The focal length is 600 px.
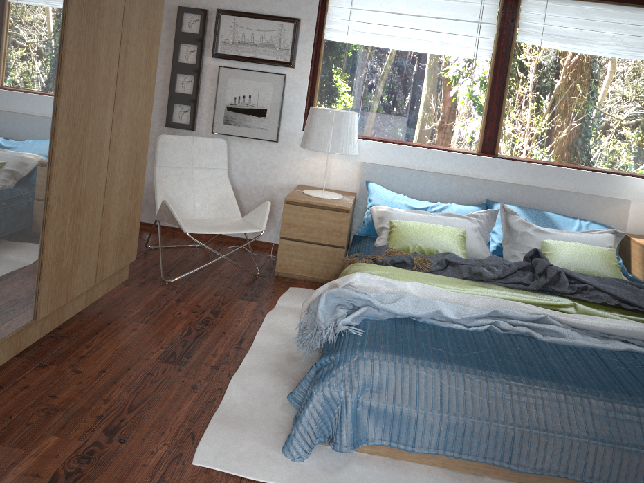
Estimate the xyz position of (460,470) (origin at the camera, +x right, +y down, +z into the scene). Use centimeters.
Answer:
(46, 75, 218)

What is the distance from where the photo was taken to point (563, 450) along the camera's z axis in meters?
2.11

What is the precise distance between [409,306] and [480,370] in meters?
0.43

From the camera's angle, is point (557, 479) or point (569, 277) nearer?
point (557, 479)

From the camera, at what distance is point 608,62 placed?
415 cm

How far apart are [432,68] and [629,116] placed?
4.71 feet

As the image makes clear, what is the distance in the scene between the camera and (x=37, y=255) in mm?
2264

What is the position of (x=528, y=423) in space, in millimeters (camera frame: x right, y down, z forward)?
(681, 588, 2128)

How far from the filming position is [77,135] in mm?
2327

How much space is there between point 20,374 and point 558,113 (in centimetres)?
368

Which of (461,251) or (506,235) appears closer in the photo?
(461,251)

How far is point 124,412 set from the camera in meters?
2.28

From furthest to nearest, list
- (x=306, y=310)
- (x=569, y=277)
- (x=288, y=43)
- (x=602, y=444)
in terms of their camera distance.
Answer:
1. (x=288, y=43)
2. (x=569, y=277)
3. (x=306, y=310)
4. (x=602, y=444)

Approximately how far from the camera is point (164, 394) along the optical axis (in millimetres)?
2425

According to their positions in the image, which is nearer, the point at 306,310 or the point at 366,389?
the point at 366,389

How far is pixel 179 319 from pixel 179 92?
1966 mm

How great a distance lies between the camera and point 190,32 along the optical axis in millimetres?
4237

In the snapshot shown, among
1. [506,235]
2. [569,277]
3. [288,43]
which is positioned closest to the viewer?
[569,277]

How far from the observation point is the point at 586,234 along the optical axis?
3831 mm

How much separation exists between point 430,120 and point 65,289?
2.84m

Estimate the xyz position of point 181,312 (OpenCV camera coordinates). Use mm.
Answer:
(-721, 354, 3208)

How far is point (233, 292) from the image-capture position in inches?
141

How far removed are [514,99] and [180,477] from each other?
3.40 m
